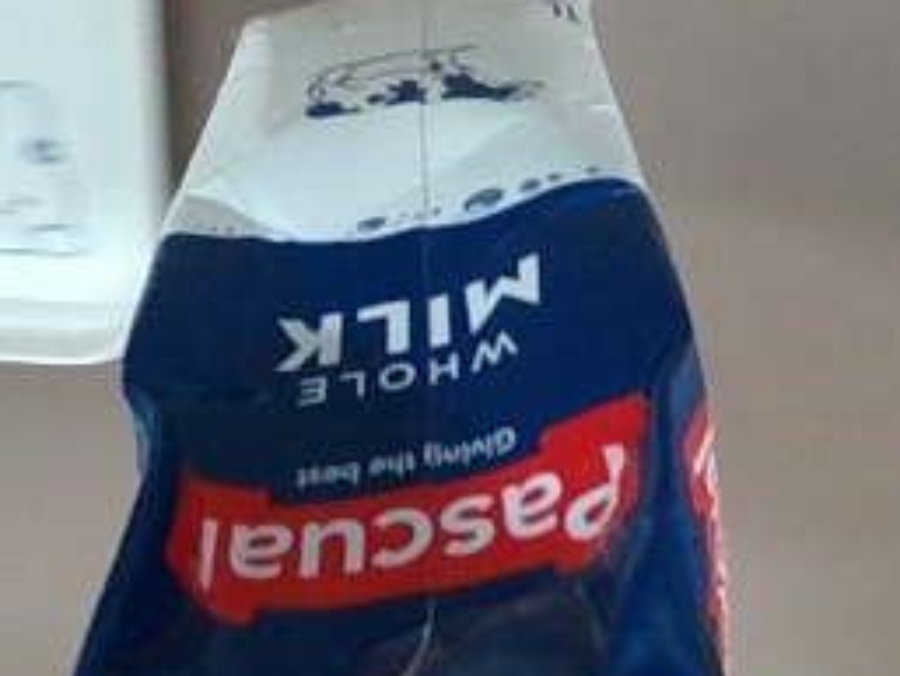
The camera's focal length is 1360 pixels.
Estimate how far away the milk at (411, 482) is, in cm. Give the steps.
Real size ≈ 5.4 cm
Edges: (131, 505), (711, 458)
Size in pixels = sqrt((711 - 131)^2 + (505 - 458)^2) = 582 px
Distance from the camera = focal length * real size / size in pixels = 1360 * 5.4 / 582 = 12.6 cm
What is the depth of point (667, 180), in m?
0.449
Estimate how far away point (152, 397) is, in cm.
13.4
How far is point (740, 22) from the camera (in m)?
0.426
